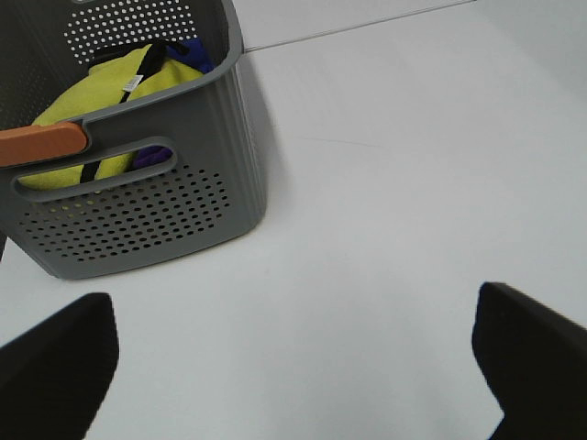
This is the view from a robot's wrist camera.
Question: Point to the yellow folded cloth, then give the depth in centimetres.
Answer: (110, 82), 47.1 centimeters

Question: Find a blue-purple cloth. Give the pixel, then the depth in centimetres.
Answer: (192, 52), 56.0 centimeters

